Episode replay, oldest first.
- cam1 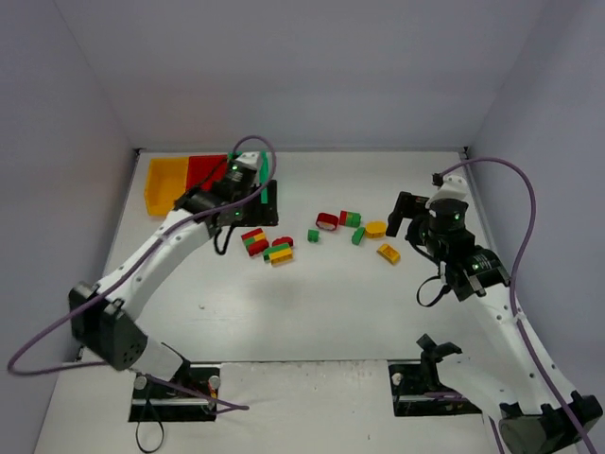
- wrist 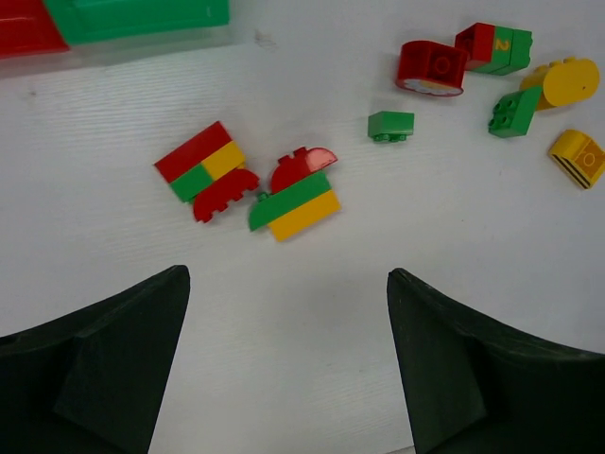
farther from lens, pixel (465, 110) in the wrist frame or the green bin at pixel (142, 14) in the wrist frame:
Pixel (465, 110) in the wrist frame.
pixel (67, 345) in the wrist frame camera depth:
0.074 metres.
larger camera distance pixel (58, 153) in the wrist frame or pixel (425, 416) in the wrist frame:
Pixel (58, 153) in the wrist frame.
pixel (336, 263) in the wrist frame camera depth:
0.363 metres.
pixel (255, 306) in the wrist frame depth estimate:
0.355 metres.
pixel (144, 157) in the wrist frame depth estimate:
0.317 metres.
